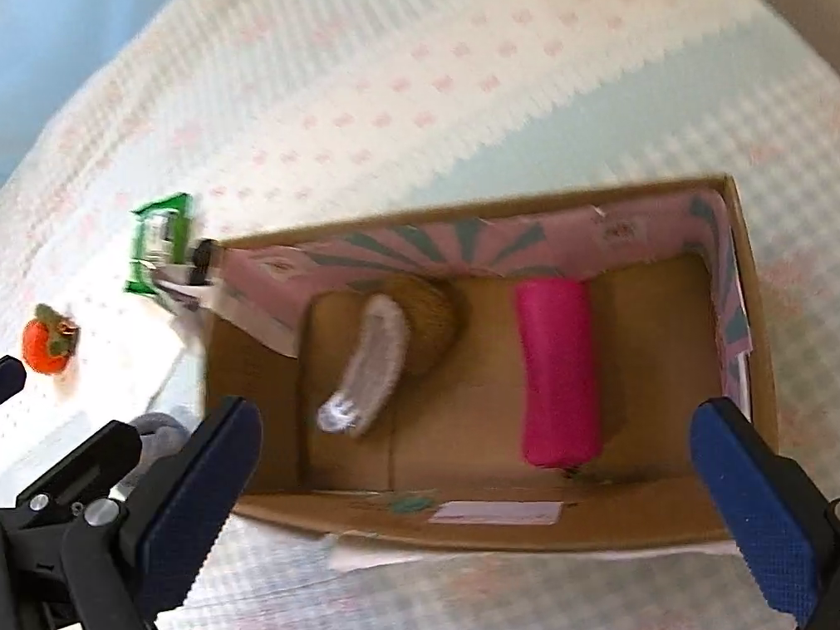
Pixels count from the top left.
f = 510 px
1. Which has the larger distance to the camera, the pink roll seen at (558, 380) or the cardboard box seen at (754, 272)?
The pink roll
